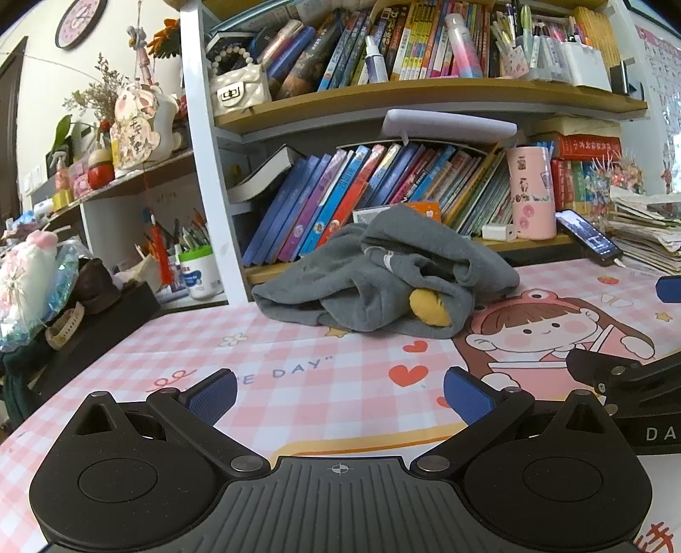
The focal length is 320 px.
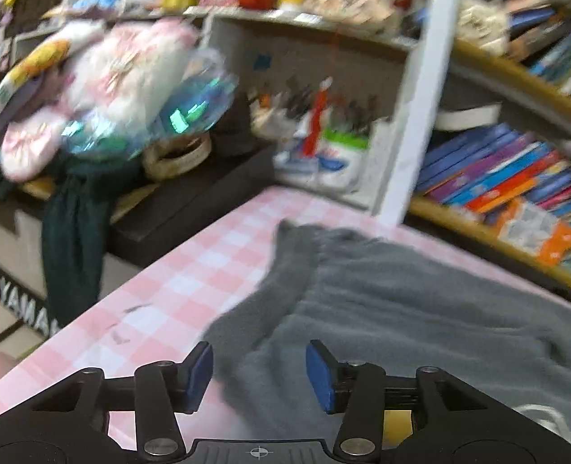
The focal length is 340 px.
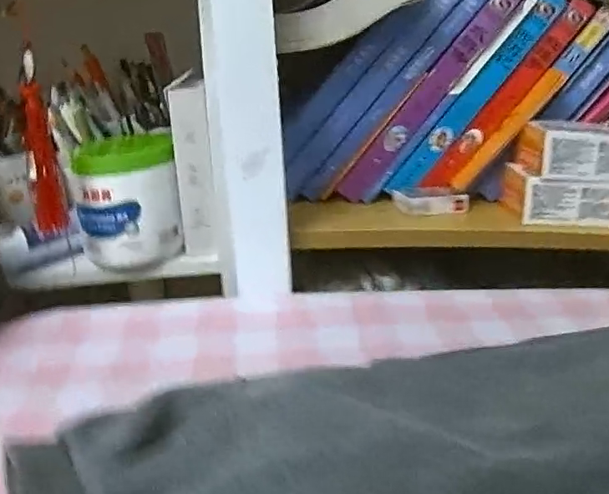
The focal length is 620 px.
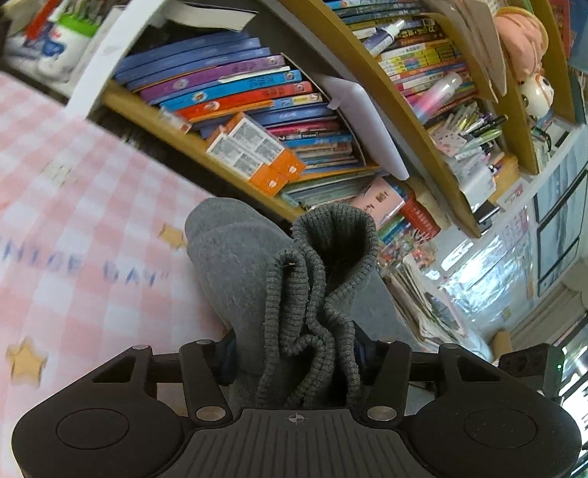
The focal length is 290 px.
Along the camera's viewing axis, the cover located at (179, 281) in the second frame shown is 26.3 centimeters out.
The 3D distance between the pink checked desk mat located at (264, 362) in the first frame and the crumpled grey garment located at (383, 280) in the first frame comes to 15.1 centimeters.
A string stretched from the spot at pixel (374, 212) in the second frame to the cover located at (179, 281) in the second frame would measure 36.3 centimeters.
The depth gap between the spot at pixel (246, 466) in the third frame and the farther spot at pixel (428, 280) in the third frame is 27.8 centimeters.
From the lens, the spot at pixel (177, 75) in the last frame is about 38.1 centimeters away.
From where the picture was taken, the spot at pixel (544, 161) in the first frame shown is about 42.4 centimeters away.
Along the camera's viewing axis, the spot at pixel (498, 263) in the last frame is 151.2 centimeters out.
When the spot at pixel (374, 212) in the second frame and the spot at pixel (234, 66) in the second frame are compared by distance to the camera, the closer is the spot at pixel (374, 212) in the second frame.
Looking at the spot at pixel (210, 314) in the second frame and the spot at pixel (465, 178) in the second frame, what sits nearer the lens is the spot at pixel (210, 314) in the second frame.
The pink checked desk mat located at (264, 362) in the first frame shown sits 32.5 centimeters from the camera.
